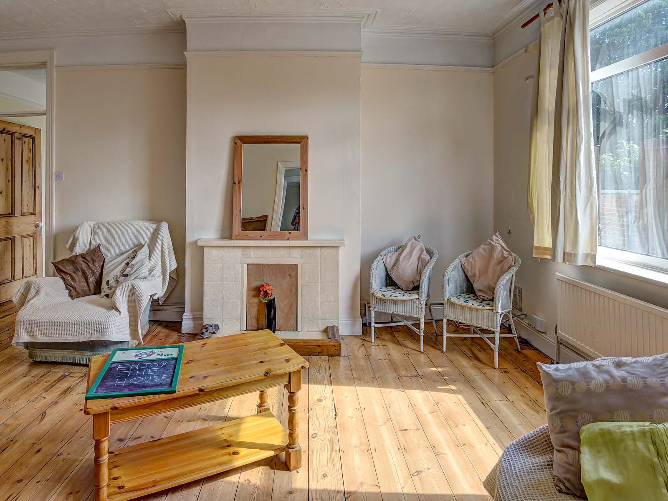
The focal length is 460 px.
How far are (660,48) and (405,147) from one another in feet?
7.00

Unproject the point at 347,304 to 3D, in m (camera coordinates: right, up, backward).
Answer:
(0.12, -0.48, -4.12)

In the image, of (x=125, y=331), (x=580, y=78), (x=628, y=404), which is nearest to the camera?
(x=628, y=404)

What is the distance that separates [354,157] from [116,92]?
7.68ft

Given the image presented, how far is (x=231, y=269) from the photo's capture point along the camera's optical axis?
3875 mm

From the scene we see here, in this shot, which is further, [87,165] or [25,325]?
[87,165]

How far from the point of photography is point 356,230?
4028 millimetres

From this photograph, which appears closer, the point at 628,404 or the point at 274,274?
the point at 628,404

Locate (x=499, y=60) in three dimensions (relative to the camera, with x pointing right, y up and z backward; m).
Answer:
(1.51, 1.73, -4.23)

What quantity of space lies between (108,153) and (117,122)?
0.99 ft

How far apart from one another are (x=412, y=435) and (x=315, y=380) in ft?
2.89

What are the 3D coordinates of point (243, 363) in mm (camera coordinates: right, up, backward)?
(-401, -498, -2028)

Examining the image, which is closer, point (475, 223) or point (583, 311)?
point (583, 311)

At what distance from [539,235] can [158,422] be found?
2.74 metres

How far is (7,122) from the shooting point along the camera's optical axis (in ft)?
15.9

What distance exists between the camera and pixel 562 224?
2.90 m

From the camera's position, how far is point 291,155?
395cm

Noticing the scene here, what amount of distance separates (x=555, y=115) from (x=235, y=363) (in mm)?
2488

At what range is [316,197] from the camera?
13.1ft

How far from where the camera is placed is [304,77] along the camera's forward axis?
3.94 meters

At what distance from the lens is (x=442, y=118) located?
438 cm

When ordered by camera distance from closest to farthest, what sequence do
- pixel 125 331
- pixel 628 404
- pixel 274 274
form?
1. pixel 628 404
2. pixel 125 331
3. pixel 274 274

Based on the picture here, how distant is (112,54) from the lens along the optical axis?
4.26m
